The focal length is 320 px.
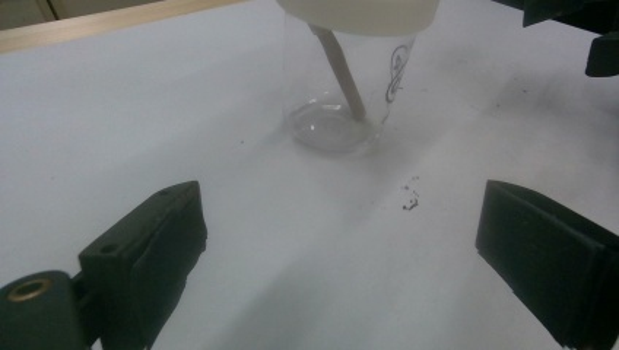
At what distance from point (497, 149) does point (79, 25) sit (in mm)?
428

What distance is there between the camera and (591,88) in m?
0.313

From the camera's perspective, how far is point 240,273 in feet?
0.491

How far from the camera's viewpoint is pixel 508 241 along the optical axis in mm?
81

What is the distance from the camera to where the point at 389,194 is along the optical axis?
19.2 centimetres

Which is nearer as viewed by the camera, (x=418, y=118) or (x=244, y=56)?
(x=418, y=118)

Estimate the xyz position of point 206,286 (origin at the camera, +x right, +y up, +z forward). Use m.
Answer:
(-0.047, -0.051, 0.144)

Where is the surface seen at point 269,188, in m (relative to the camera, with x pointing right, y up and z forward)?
(-0.024, -0.008, 0.185)

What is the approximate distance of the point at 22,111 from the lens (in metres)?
0.209

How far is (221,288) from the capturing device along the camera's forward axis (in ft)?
0.473

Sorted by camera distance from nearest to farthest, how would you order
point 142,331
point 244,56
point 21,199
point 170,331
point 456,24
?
point 142,331, point 170,331, point 21,199, point 244,56, point 456,24

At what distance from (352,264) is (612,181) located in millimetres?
205

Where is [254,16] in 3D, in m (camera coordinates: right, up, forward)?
(-0.060, 0.173, 0.344)

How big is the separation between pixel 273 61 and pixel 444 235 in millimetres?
203

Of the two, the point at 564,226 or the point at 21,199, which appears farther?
the point at 21,199

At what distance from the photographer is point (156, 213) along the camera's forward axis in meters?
0.072

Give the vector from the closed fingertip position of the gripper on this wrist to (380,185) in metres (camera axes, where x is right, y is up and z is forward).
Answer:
(0.034, 0.001, 0.082)

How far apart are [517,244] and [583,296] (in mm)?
17

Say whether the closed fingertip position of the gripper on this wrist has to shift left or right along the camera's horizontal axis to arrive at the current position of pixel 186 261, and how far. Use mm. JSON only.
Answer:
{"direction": "left", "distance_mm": 41}

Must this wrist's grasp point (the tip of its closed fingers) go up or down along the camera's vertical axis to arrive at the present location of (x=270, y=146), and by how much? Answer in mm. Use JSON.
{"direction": "up", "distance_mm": 26}

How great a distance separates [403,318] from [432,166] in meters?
0.107

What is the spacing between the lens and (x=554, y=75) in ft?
1.064

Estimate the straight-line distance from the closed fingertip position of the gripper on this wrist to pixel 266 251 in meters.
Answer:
0.063

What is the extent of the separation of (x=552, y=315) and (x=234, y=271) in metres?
0.121

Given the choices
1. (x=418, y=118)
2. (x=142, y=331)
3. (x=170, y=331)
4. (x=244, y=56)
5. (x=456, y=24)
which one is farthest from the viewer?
(x=456, y=24)

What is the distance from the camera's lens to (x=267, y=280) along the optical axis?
0.487ft

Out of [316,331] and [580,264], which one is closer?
[580,264]
